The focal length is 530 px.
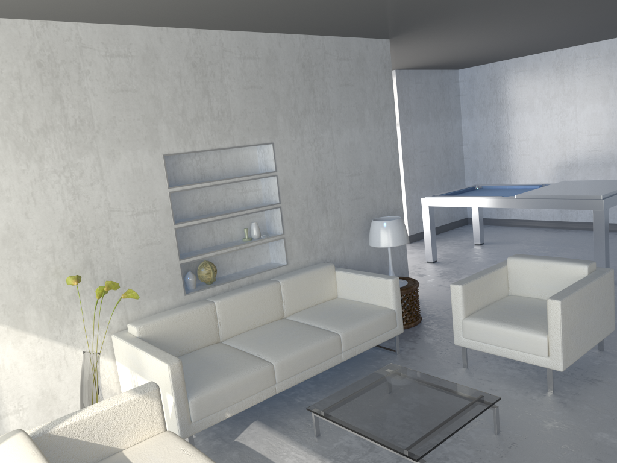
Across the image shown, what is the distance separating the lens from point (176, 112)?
3.63 metres

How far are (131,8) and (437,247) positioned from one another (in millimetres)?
5445

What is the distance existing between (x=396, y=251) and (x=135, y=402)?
3.26 metres

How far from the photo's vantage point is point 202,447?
3063 millimetres

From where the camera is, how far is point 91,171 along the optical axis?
129 inches

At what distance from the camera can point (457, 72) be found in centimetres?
848

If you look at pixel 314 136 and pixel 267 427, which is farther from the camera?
pixel 314 136

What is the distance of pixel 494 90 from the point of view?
811 cm

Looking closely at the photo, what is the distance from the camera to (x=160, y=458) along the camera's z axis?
231cm

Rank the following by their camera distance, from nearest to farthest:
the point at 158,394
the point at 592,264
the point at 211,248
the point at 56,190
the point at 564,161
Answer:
the point at 158,394 < the point at 56,190 < the point at 592,264 < the point at 211,248 < the point at 564,161

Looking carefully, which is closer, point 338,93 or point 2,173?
point 2,173

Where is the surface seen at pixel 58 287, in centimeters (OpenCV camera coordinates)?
(-150, 33, 320)

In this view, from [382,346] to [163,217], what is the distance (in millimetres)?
1957

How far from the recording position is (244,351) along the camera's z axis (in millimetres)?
3447

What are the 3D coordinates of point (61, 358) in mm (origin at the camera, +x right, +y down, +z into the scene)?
(-1496, 767, 3232)

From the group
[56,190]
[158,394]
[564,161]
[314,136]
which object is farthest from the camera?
[564,161]

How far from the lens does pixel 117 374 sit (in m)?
3.46

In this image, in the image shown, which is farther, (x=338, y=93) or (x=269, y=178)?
(x=338, y=93)

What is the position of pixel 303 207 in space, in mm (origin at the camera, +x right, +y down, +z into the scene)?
(-37, -202, 4417)

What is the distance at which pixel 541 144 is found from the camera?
304 inches

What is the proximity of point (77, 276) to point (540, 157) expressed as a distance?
6.78 m

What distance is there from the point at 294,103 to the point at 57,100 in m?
1.80

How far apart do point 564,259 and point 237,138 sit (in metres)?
2.47
